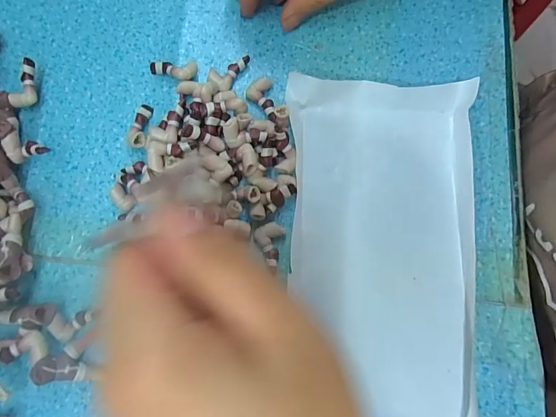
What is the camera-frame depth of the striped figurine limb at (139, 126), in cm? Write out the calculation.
Edges: (145, 104), (133, 147)
Physical size across the line of sight ≈ 2.7 cm
Apparent size = √((145 - 133)² + (147 - 104)²) = 45 px
Focal length ≈ 360 px
Depth = focal length × physical size / apparent size = 360 × 2.7 / 45 = 21.6 cm
